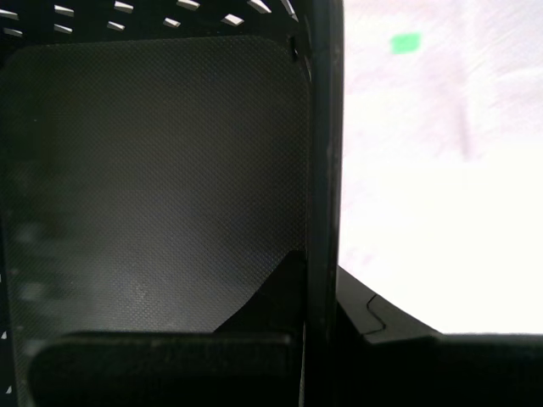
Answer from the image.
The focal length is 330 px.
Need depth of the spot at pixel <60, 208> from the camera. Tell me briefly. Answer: Close to 17.0cm.
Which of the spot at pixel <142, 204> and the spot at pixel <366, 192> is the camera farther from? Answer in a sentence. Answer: The spot at pixel <366, 192> is the more distant one.
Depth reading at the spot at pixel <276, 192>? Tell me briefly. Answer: Roughly 14.4cm.
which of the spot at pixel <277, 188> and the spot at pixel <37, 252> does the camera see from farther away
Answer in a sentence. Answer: The farther one is the spot at pixel <37, 252>.
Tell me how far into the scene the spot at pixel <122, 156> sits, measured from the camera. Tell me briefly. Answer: Somewhere near 16.0cm.
